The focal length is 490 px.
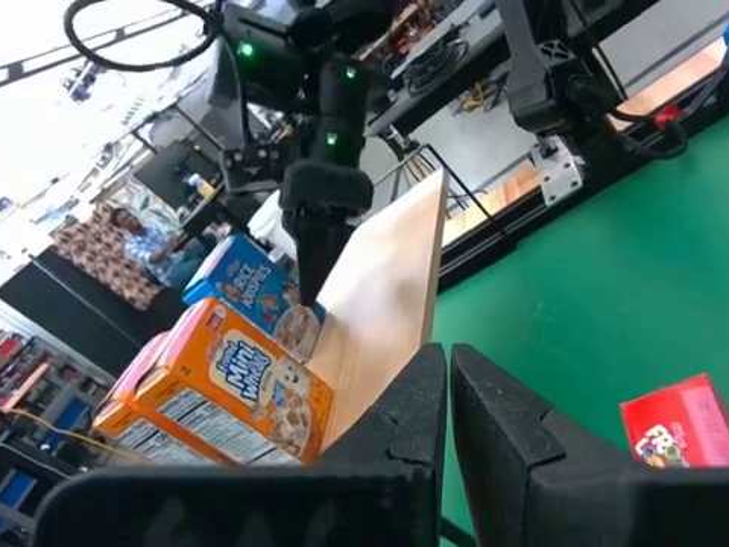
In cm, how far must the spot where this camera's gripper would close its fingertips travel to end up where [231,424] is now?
24.5

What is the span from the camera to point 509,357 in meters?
0.49

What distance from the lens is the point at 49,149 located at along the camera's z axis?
178.58 inches

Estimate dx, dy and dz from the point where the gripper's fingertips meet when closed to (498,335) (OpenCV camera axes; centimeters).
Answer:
(12.9, 4.7, 42.2)

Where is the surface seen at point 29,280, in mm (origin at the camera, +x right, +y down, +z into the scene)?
(-3018, 64, 4660)

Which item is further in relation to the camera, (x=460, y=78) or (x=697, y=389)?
(x=460, y=78)

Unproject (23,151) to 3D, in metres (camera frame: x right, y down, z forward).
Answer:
(-2.937, -1.056, 4.467)

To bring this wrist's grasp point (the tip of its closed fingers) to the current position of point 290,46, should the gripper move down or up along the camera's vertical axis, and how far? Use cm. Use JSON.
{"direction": "up", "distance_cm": 19.8}

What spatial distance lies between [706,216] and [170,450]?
1.593ft

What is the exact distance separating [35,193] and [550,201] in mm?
5083

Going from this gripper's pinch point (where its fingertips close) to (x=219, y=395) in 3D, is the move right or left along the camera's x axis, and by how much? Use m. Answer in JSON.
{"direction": "left", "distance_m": 0.108}

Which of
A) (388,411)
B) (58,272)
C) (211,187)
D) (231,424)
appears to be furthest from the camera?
(58,272)

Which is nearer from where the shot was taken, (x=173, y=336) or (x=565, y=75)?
(x=173, y=336)

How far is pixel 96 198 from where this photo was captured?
4.70m

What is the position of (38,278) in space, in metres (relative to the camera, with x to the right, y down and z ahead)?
(-2.961, 0.051, 4.695)

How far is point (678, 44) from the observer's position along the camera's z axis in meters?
2.44

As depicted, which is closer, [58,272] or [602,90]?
[602,90]

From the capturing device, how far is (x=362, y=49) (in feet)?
1.39

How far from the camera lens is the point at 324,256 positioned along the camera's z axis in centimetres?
40.7

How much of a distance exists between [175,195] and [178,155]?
1.054 feet

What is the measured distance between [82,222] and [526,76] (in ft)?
16.35

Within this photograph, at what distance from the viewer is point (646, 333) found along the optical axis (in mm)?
391

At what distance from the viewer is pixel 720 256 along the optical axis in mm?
386

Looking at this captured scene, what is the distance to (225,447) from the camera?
33.2 centimetres

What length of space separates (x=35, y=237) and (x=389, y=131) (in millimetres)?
4579

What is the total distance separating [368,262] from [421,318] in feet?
0.57

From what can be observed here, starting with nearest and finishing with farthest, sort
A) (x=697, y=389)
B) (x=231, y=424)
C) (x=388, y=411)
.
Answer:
(x=388, y=411) → (x=697, y=389) → (x=231, y=424)
